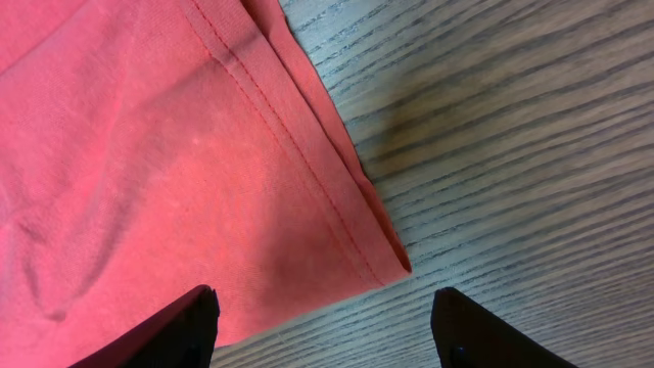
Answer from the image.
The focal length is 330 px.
Along the optical axis, the spot at (269, 276) lies beyond the spot at (140, 337) by 0.094 m.
The camera sees the spot at (571, 102) at a depth of 0.120 m.
Straight-line distance, the spot at (571, 102) to the spot at (284, 232): 0.124 m.
